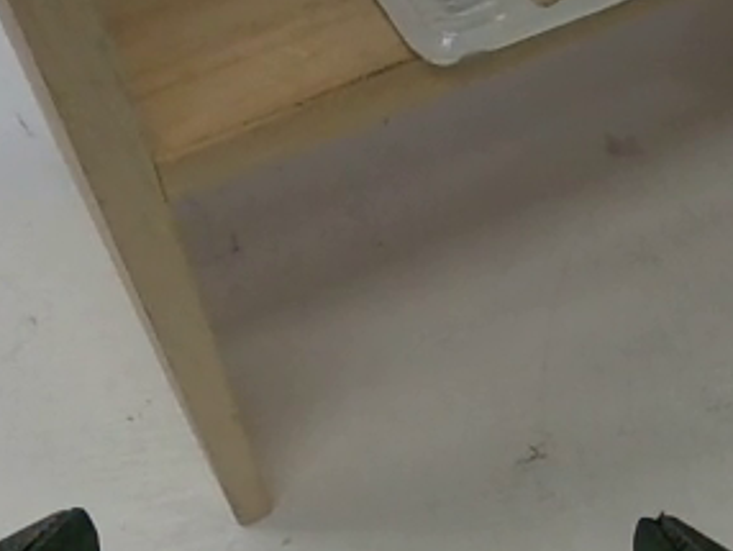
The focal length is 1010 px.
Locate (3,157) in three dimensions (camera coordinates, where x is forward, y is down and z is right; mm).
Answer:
(508, -56, -176)

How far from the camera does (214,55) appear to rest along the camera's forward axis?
239 millimetres

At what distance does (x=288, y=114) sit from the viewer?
0.756ft

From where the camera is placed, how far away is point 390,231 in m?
0.47

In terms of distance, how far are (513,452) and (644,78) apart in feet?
0.72

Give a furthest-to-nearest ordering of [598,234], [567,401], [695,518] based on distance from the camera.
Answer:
[598,234] → [567,401] → [695,518]

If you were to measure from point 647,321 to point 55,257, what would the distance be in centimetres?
27.0

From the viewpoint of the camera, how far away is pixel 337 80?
0.23m

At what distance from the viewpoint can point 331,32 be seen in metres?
0.24

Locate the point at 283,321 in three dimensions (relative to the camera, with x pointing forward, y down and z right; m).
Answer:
(0.451, 0.021, -0.037)

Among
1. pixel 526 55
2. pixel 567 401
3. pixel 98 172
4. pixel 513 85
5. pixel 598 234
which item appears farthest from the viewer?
pixel 513 85

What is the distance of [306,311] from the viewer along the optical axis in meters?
0.45

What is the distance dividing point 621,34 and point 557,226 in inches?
5.10

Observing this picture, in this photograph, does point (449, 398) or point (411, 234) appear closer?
point (449, 398)

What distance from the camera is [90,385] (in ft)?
1.43

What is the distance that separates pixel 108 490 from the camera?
1.341 ft

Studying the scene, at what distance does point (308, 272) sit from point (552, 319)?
11.2 cm

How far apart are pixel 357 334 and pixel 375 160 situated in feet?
0.32

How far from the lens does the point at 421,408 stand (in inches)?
16.69

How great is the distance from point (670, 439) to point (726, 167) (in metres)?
0.15

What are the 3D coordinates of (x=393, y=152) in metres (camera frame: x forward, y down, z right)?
(0.502, -0.058, 0.014)

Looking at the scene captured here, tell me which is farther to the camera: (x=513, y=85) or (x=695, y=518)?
(x=513, y=85)

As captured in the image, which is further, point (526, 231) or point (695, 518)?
point (526, 231)
